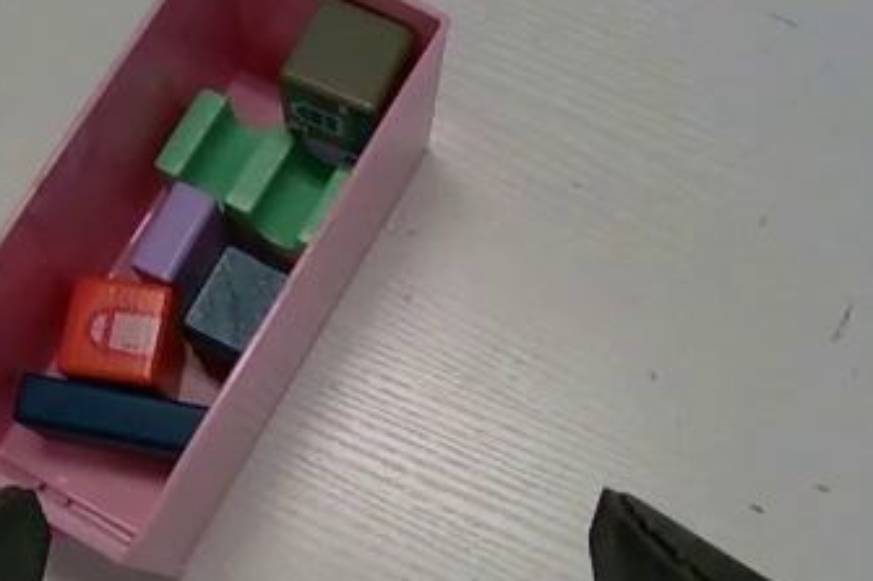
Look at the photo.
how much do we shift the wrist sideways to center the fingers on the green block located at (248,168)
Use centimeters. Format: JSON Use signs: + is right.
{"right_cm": -3}

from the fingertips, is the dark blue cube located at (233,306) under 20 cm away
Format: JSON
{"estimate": true}

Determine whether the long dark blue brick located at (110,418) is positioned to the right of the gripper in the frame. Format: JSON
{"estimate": false}

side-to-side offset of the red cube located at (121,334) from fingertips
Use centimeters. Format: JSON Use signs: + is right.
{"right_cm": -6}

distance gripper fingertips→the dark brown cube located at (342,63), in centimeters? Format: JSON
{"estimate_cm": 17}

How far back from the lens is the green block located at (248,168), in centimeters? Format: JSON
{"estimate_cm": 31}

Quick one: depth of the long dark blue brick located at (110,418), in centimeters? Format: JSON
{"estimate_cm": 29}

